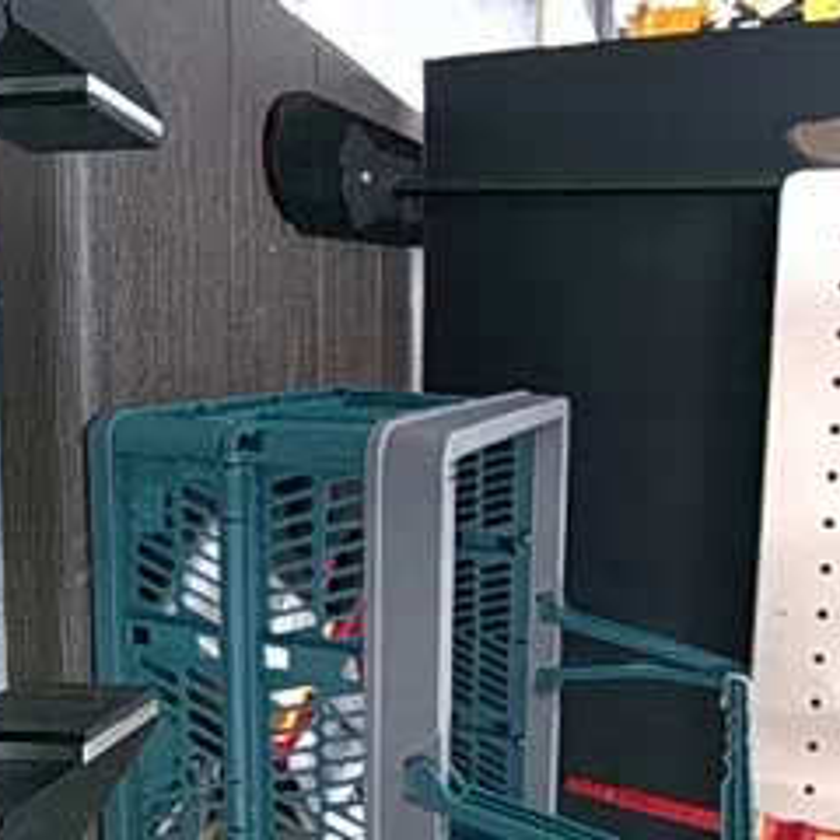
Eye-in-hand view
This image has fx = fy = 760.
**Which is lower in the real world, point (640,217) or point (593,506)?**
point (593,506)

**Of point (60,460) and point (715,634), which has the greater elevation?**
point (715,634)

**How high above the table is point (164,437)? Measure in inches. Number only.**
1.7

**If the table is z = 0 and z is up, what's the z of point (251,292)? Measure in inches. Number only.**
0.0

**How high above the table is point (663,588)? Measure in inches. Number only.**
8.4

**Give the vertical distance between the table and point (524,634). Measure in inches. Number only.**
5.6

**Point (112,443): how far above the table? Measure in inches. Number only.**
0.7

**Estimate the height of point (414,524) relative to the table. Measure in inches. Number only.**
6.0

